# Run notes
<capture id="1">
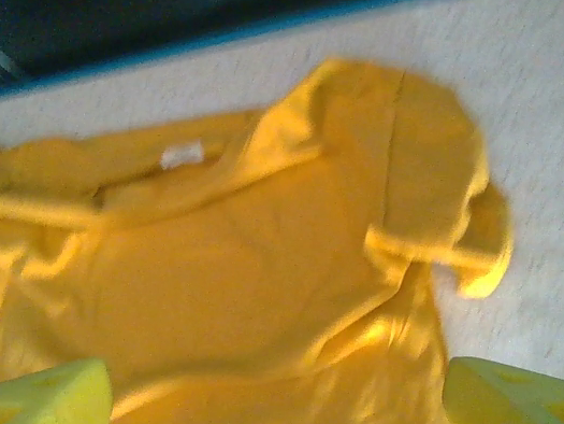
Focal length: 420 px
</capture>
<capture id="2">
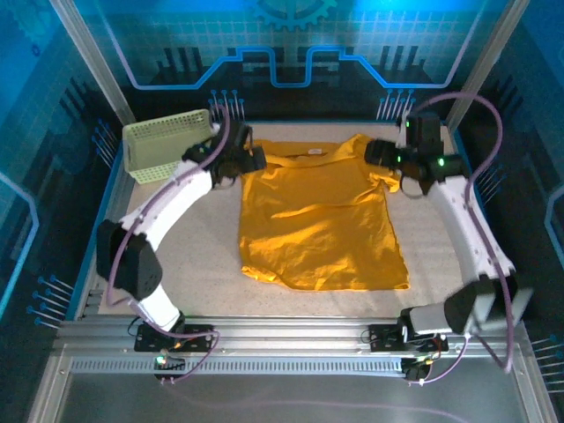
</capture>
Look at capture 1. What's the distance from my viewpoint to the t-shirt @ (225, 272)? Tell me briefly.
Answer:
The t-shirt @ (225, 272) sits about 39 centimetres away.
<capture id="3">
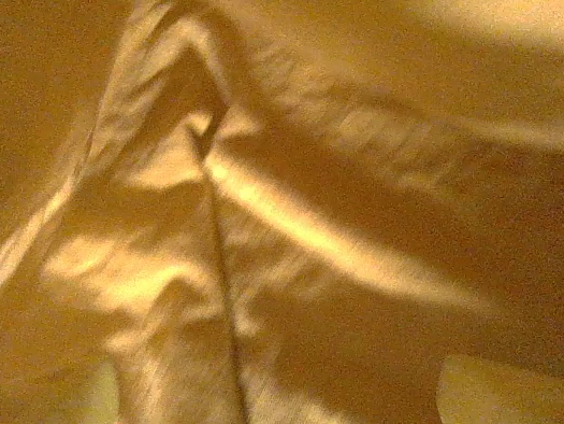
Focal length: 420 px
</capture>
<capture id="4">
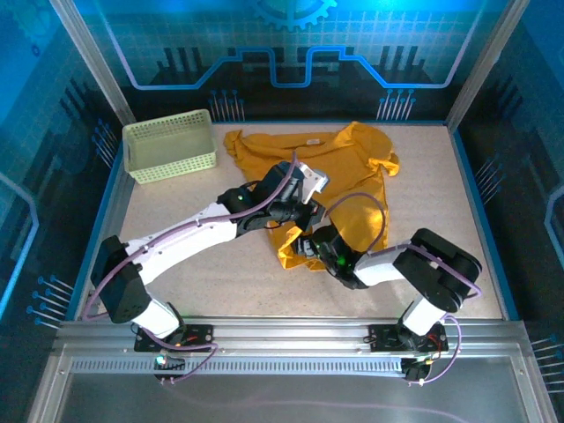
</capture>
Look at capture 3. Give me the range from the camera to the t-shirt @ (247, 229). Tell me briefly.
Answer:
16 centimetres, roughly.
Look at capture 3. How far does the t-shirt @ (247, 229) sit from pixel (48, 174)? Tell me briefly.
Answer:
Around 11 centimetres.
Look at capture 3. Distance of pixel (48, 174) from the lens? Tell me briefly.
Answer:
The camera is 20 centimetres from pixel (48, 174).
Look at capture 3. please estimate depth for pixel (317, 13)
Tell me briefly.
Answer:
23 centimetres or so.
